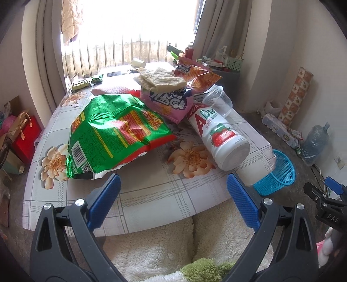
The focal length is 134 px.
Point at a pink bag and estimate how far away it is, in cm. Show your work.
Pixel: (171, 104)
Edges: (147, 106), (193, 105)
Apparent size = √((193 - 147)² + (106 - 105)²) = 46 px
True size ≈ 9.3 cm
Distance from the camera = focal length × true size / apparent size = 134 × 9.3 / 46 = 27.1 cm
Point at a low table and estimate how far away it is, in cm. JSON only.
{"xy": [151, 195], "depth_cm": 18.6}
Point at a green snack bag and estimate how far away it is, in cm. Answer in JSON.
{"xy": [115, 134], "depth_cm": 18.5}
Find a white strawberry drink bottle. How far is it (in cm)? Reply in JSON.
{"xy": [219, 134], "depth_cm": 20.9}
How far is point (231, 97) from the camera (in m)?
1.32
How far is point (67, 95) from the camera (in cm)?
38.6
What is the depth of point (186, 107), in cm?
26.1
